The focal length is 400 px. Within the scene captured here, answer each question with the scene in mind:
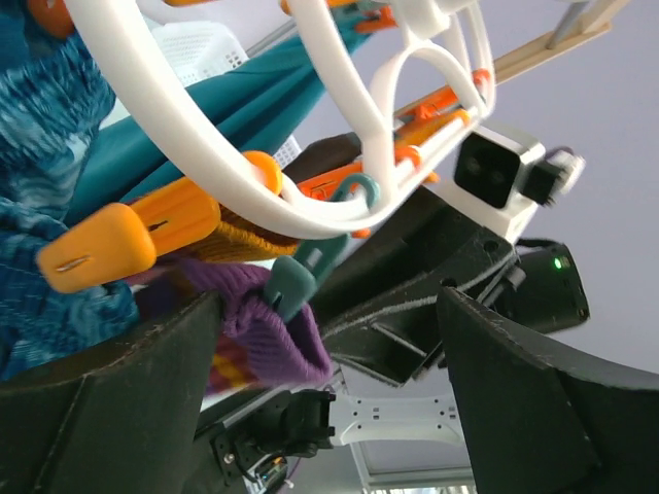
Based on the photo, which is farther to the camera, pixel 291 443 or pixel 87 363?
pixel 291 443

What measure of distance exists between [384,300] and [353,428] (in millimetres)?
433

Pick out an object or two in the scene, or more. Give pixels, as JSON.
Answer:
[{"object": "hanger", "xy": [191, 124]}]

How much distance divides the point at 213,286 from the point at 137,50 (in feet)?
0.264

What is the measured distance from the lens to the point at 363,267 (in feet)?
0.730

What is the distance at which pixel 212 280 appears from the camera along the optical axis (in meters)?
0.138

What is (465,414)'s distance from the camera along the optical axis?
0.119 metres

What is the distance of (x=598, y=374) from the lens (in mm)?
71

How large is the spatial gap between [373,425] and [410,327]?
40.4cm

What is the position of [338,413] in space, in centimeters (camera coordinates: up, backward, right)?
(-23.9, -58.9, 0.8)

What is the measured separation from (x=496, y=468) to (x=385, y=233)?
153mm

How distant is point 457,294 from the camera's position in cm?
13.3

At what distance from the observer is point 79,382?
0.068m

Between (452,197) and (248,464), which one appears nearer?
(452,197)

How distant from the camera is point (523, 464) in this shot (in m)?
0.084

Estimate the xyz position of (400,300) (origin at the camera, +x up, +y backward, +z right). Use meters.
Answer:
(-0.026, -0.209, 0.035)

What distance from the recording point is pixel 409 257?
231 mm

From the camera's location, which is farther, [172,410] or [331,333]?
[331,333]
